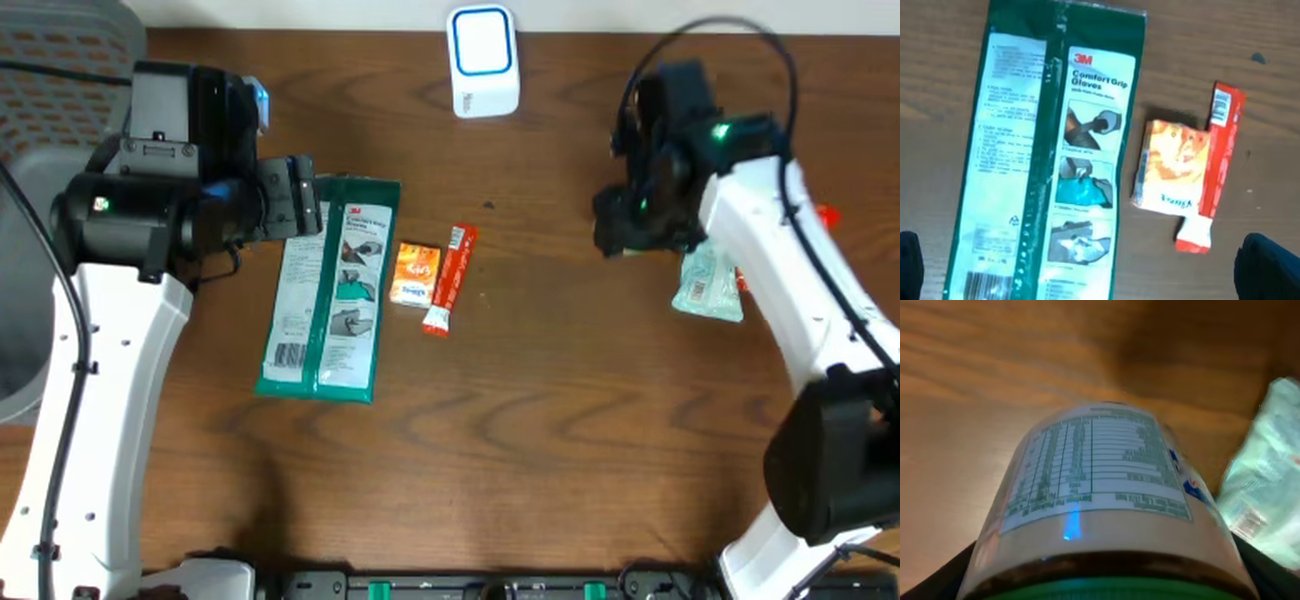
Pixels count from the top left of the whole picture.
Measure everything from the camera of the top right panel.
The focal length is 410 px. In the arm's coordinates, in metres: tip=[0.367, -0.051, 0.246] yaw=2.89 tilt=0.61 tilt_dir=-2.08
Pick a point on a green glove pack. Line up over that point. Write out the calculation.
Green glove pack: at (1056, 157)
Going straight down, the gripper lands at: (1023, 192)
Error right in the image ≈ 0.026 m
Error up in the image ≈ 0.030 m
Image right, in the arm's axes = (cos(yaw), sin(yaw)) = (cos(2.89), sin(2.89)) = (-0.969, 0.249)
Image up, in the arm's axes = (-sin(yaw), cos(yaw)) = (-0.249, -0.969)
Move = error right * image right + error up * image up = 0.026 * (-0.969, 0.249) + 0.030 * (-0.249, -0.969) = (-0.033, -0.023) m
New position = tip + move = (0.367, -0.051) + (-0.033, -0.023) = (0.334, -0.074) m
Length of the move = sqrt((-0.033)^2 + (-0.023)^2) = 0.040 m
Lined up already (within 0.02 m)? 0.040 >= 0.02, so no
